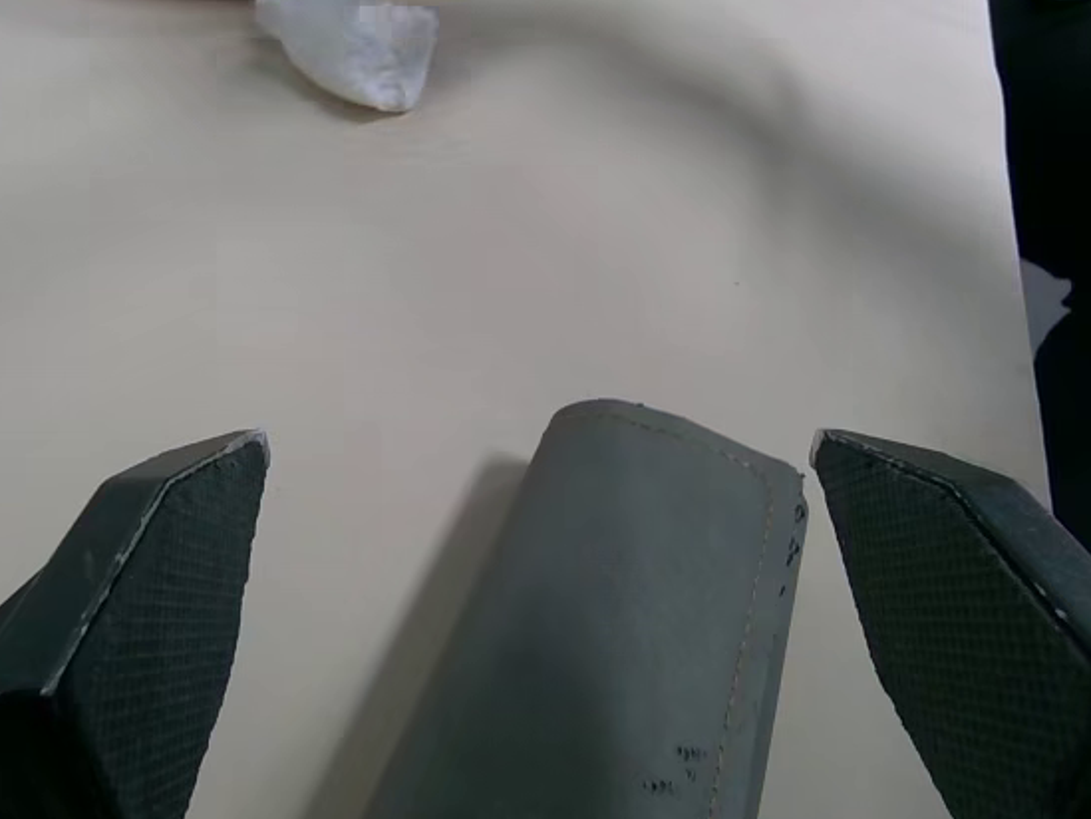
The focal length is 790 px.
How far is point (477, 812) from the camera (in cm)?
11.6
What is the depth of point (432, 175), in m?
0.27
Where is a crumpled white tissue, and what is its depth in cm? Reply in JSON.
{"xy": [348, 34], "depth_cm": 27.4}
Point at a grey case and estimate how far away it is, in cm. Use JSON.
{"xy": [628, 649], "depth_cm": 13.5}
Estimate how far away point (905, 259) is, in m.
0.27
